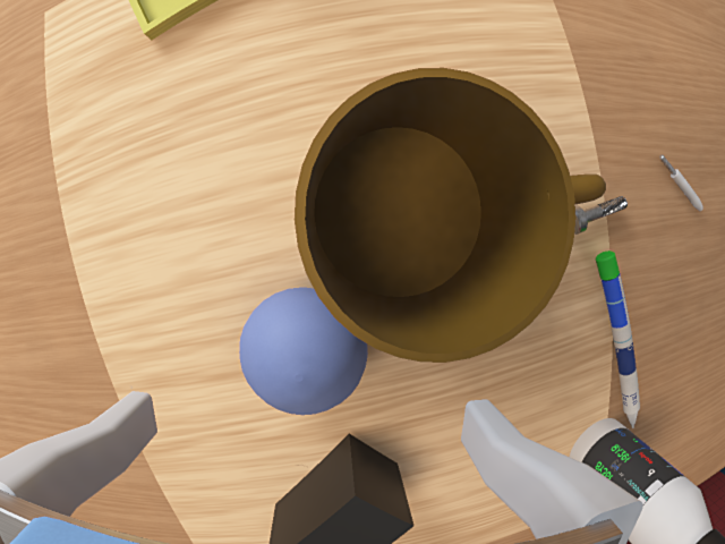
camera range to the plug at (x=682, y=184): 7.8 in
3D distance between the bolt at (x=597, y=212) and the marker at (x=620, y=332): 3.0 in
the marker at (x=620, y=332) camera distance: 8.0 in
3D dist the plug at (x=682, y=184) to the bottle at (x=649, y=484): 7.5 in
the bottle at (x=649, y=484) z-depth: 6.2 in
